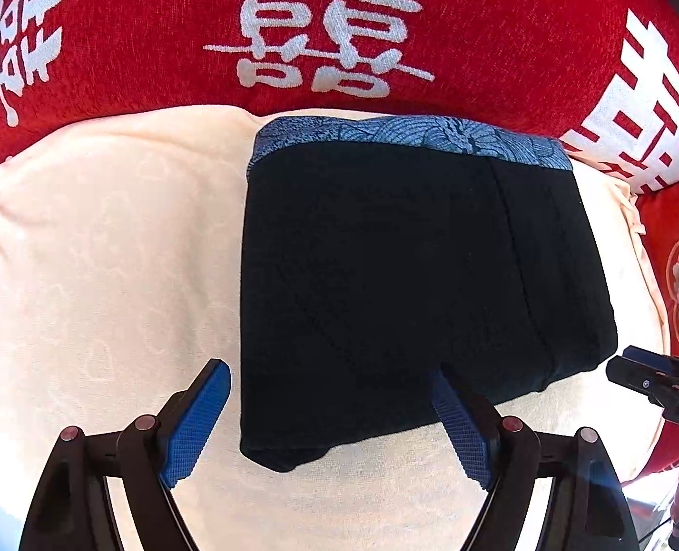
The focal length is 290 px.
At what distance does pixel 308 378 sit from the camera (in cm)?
12.8

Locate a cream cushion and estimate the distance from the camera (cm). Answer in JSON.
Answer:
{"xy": [88, 268], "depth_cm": 17.9}

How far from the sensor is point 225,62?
189 mm

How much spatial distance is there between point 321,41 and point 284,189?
137 millimetres

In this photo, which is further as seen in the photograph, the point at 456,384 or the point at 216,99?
the point at 216,99

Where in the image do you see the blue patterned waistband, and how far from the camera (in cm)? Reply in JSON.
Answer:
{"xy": [412, 135], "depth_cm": 16.8}

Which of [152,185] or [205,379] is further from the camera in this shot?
[152,185]

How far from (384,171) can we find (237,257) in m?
0.122

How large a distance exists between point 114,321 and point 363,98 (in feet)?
0.906

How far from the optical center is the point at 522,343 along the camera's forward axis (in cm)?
13.6

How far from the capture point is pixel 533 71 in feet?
0.555

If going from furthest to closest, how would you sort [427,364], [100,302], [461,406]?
[100,302] > [427,364] > [461,406]

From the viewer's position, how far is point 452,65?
0.183 m

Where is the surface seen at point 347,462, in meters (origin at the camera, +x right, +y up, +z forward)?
(0.006, -0.124, 0.167)

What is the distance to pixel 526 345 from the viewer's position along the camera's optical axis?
0.135m

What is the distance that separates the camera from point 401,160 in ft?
0.540

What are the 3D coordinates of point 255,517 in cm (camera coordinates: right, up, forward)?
(-5.8, -17.2, 15.1)

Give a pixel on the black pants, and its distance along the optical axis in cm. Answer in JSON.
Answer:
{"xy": [412, 283], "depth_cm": 14.5}

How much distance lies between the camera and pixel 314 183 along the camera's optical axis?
0.155 m

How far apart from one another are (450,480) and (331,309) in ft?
0.534
